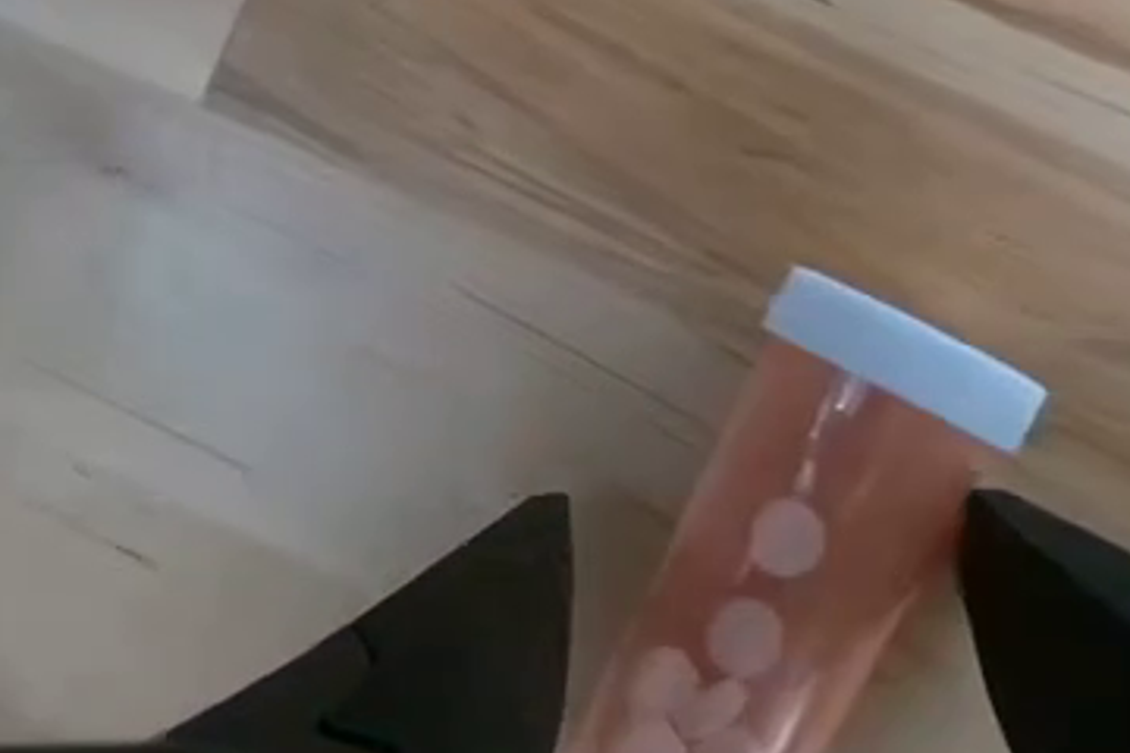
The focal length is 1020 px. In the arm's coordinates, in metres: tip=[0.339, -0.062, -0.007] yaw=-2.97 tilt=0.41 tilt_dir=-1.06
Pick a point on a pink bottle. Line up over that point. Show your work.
Pink bottle: at (770, 572)
Going straight down, the gripper lands at: (786, 528)
Gap right in the picture: about -0.001 m
Gap up in the picture: about -0.004 m
Picture right, in the arm's axes = (cos(yaw), sin(yaw)) = (cos(-2.97), sin(-2.97)) = (-0.985, -0.171)
Picture up, in the arm's axes = (-sin(yaw), cos(yaw)) = (0.171, -0.985)
Move = gap right * picture right + gap up * picture up = -0.001 * (-0.985, -0.171) + (-0.004) * (0.171, -0.985) = (0.000, 0.004) m
Target = tip + move = (0.339, -0.062) + (0.000, 0.004) = (0.339, -0.058) m
Length of the move = sqrt(0.000^2 + 0.004^2) = 0.004 m
Lined up to begin with (within 0.02 m)? 0.004 < 0.02, so yes
